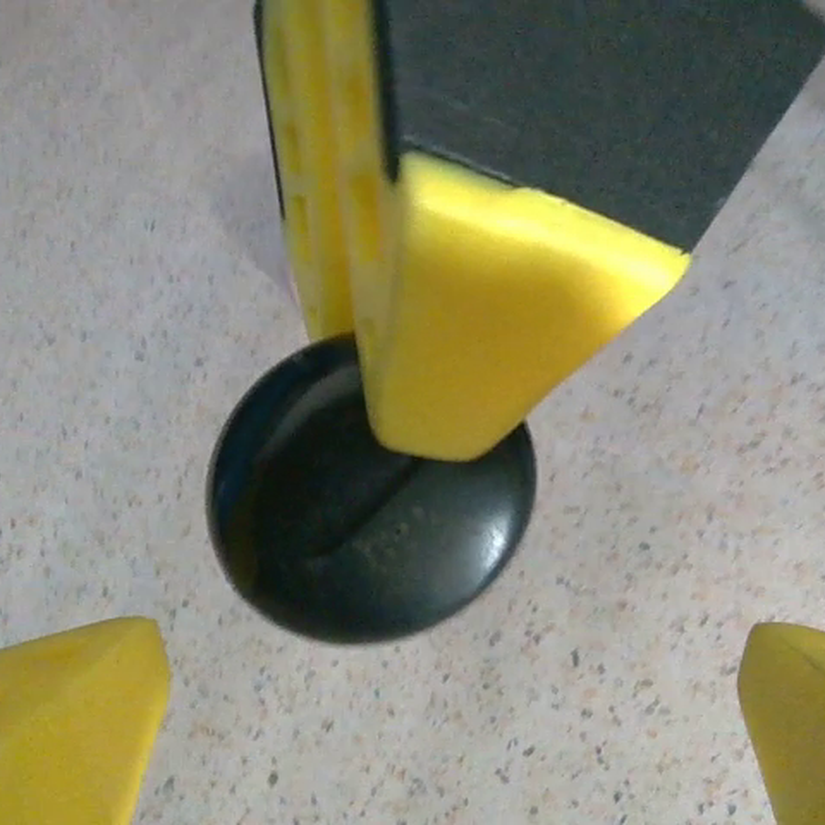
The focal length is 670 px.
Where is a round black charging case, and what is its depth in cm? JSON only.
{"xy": [342, 547], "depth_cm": 9.2}
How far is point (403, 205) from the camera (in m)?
0.061
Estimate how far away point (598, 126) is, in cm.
6.5
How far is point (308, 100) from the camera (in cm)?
8.7
